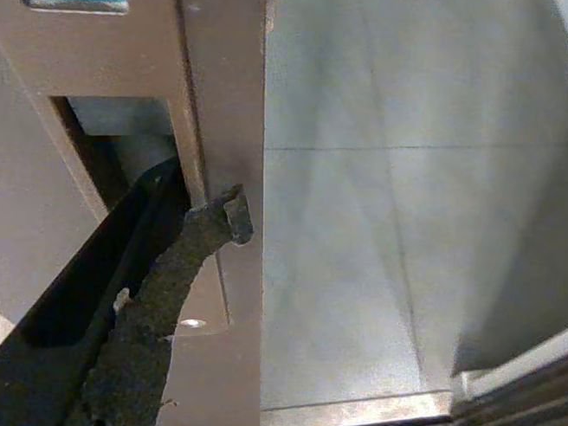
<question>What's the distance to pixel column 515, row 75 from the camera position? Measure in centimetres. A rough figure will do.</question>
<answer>148 centimetres from the camera.</answer>
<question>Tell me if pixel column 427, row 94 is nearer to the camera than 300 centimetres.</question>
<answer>Yes.</answer>
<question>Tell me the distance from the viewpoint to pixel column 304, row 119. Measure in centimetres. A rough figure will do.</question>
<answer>141 centimetres from the camera.</answer>
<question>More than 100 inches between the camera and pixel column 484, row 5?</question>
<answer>No.</answer>
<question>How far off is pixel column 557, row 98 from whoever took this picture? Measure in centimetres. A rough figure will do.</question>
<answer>Maybe 145 centimetres.</answer>
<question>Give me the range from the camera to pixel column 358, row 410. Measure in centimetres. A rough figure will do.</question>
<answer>Roughly 116 centimetres from the viewpoint.</answer>
